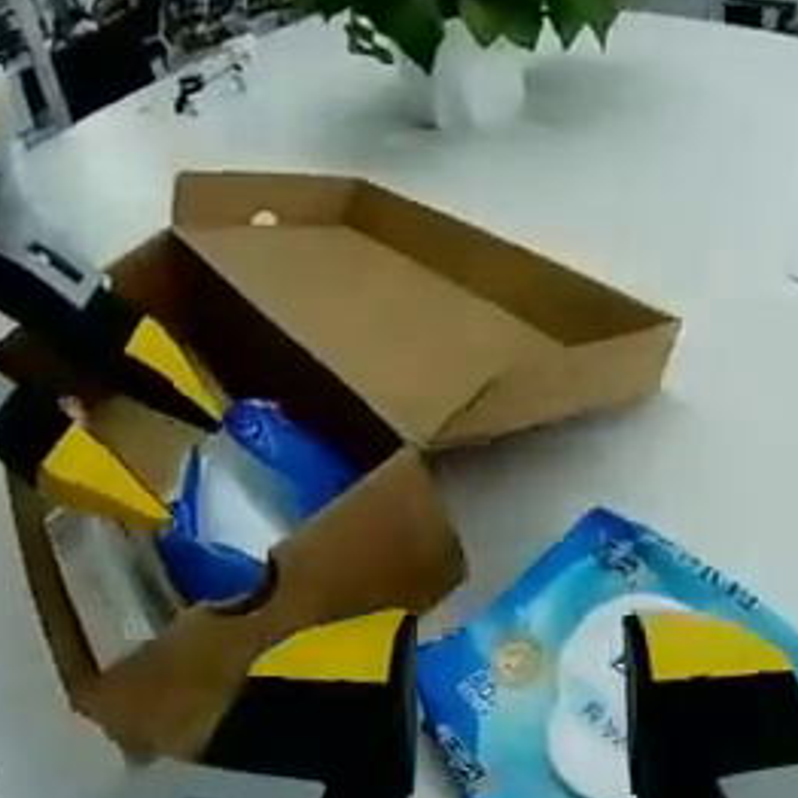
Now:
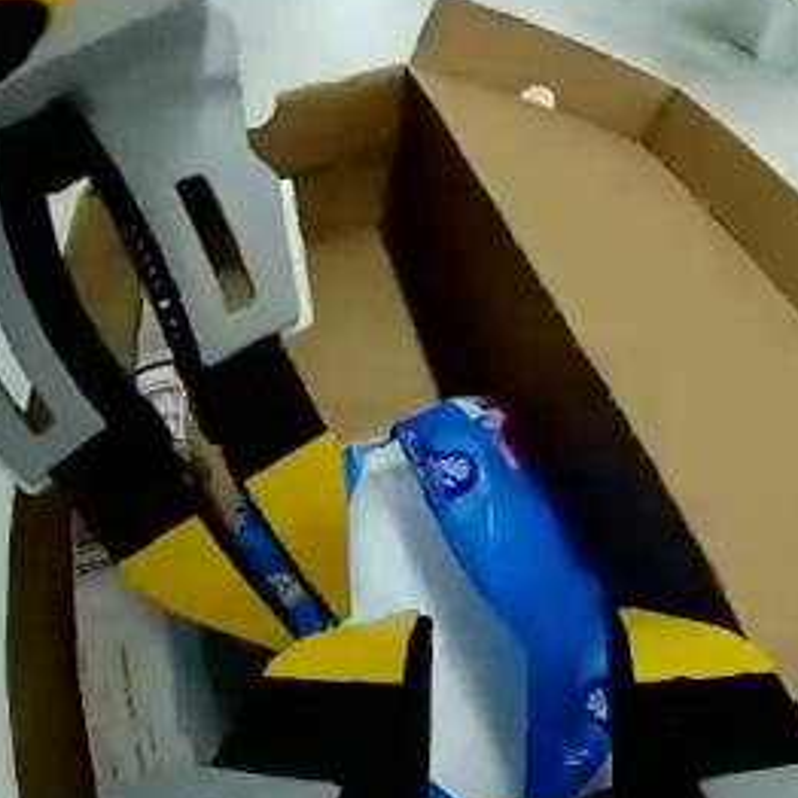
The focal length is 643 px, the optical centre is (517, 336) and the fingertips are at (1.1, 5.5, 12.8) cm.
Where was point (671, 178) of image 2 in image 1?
[370, 240]
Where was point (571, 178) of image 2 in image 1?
[297, 264]
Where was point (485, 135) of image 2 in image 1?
[231, 256]
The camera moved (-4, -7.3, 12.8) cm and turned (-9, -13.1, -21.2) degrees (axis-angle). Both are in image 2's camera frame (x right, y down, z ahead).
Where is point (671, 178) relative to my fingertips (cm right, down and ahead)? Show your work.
Match in image 1: (370, 240)
Lens distortion: too large to triangulate
Estimated depth ≈ 32.7 cm
Right of the camera ≈ 8.2 cm
Down from the camera ≈ -8.4 cm
From the fingertips = (right, down, depth) - fingertips = (8.2, -8.4, 32.7) - (1.1, 5.5, 12.8) = (7.1, -13.9, 19.9) cm
Would the fingertips close on that exact spot? no
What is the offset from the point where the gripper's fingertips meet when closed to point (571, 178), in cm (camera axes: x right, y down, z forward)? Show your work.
Match in image 1: (297, 264)
Lens distortion: too large to triangulate
Estimated depth ≈ 25.0 cm
Right of the camera ≈ 2.1 cm
Down from the camera ≈ -6.3 cm
From the fingertips = (right, down, depth) - fingertips = (2.1, -6.3, 25.0) - (1.1, 5.5, 12.8) = (1.0, -11.8, 12.2) cm
Would the fingertips close on that exact spot? no
